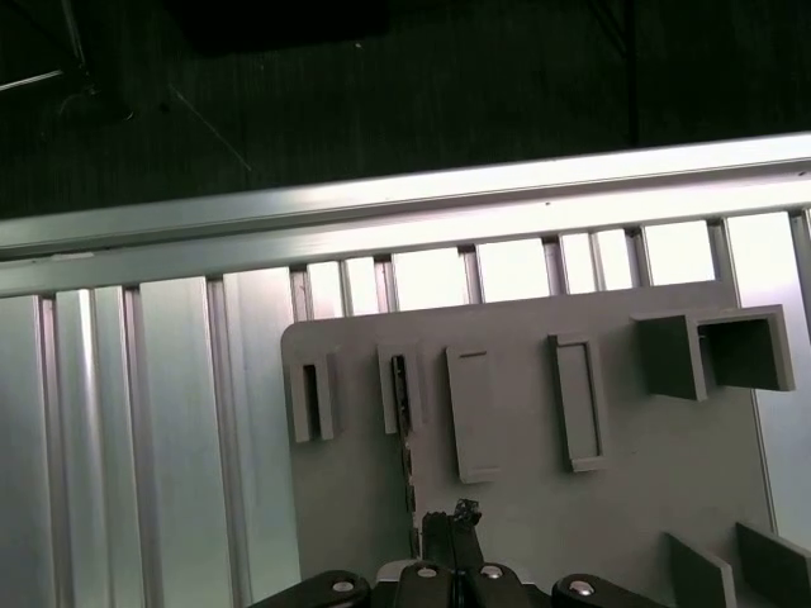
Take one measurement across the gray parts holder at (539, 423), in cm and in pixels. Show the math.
True span ≈ 21.0 cm
Edges: (292, 445), (759, 445)
Span in the image = 759 - 292 = 467 px
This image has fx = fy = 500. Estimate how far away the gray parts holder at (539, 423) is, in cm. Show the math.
Distance from the camera = focal length × true span / span in the image = 500 × 21.0 / 467 = 22.5 cm
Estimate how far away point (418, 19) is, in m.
1.085
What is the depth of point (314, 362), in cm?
20.3
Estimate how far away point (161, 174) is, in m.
1.051
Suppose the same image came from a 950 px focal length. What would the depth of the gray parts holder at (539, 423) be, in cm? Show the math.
Distance from the camera = focal length × true span / span in the image = 950 × 21.0 / 467 = 42.7 cm
